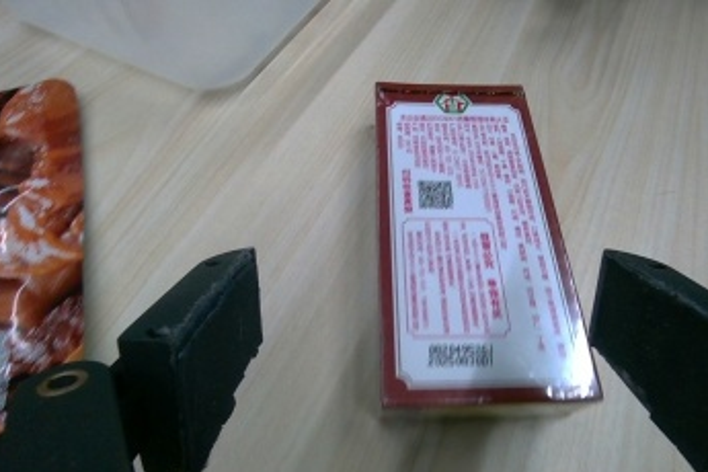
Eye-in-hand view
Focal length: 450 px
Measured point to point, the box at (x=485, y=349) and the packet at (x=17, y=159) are seven inches apart.
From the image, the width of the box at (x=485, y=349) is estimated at two inches.
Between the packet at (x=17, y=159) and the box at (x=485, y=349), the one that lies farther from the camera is the packet.
